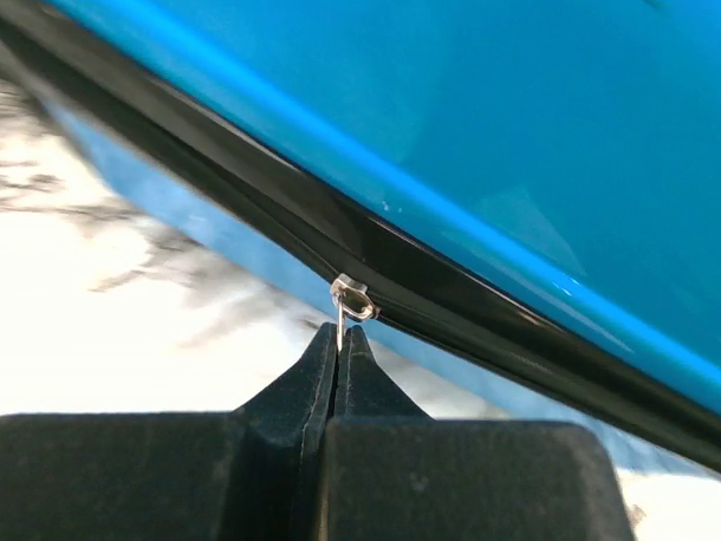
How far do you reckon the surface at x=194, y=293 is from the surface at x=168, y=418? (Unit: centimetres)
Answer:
21.3 centimetres
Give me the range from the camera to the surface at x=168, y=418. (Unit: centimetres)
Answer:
3.4 centimetres
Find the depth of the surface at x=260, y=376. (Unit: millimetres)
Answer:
233 millimetres
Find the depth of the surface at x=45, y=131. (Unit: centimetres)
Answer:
23.4 centimetres
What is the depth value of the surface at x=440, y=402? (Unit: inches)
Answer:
10.2 inches
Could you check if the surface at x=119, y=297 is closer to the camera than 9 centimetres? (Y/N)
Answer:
N
